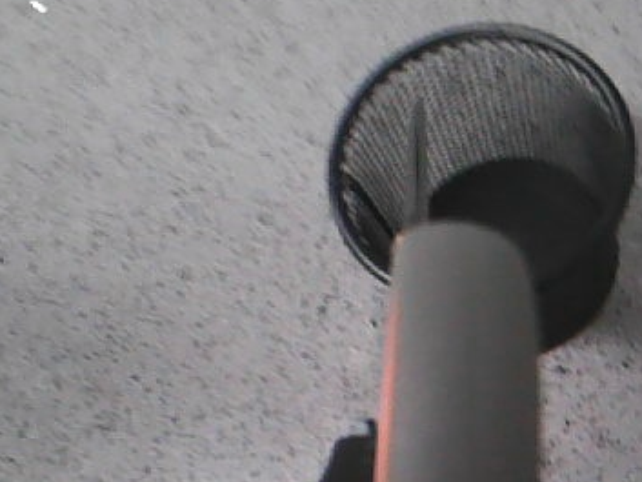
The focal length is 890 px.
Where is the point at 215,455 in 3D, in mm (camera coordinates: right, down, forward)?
(-40, 83, 348)

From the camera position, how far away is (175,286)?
1.239 feet

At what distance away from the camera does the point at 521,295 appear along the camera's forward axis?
65mm

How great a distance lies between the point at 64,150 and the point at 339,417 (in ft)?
0.587

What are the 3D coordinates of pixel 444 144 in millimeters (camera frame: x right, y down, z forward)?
(44, -35, 317)

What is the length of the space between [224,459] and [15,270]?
13.0 cm

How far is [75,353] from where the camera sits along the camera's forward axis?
38.1 cm

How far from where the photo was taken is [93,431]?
36.7 cm

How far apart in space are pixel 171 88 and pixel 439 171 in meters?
0.142

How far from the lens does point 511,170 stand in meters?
0.330

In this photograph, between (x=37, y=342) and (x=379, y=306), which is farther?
(x=37, y=342)

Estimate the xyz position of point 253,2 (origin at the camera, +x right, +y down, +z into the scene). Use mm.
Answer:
(-30, -108, 413)

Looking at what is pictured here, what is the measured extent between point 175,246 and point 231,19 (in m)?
0.109

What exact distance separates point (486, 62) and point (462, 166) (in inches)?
2.42

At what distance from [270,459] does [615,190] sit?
17.1 centimetres

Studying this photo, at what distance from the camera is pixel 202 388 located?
1.178 feet

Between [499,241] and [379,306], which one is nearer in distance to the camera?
[499,241]

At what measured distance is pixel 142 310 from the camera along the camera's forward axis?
378 mm

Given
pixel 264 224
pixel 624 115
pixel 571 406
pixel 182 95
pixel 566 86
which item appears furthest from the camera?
pixel 182 95

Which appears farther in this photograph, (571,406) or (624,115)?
(571,406)

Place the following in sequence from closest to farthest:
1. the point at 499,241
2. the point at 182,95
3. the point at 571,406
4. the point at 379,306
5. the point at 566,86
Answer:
the point at 499,241, the point at 566,86, the point at 571,406, the point at 379,306, the point at 182,95

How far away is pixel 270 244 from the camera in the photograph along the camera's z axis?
0.371 meters

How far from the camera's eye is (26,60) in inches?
17.30
